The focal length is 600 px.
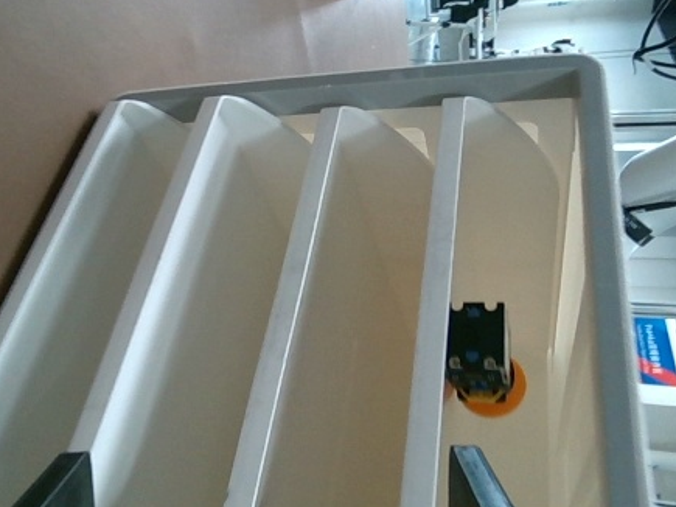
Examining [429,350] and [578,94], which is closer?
[429,350]

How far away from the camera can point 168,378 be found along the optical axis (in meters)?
0.28

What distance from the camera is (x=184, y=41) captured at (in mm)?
461

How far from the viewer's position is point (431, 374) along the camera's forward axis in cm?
23.5

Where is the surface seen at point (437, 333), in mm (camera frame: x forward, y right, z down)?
(242, 39, 32)

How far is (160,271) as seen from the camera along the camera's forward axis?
27.8 centimetres

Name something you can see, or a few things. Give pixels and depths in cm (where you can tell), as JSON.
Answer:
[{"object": "drawer fronts", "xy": [324, 321]}, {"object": "orange cap", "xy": [518, 389], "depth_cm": 32.7}]

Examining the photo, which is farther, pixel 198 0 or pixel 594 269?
pixel 198 0

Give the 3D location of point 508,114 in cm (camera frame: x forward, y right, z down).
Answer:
(32.1, 9.1, -7.4)

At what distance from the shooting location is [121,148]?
34.9 cm

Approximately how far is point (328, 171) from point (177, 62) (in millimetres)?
216

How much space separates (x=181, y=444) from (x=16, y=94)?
0.649ft

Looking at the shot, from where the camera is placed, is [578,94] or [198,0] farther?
[198,0]

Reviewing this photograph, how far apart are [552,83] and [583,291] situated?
110 mm

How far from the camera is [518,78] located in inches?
11.99

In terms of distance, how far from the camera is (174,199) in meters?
0.30

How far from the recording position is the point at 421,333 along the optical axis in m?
0.24

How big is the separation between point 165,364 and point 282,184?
0.463 ft
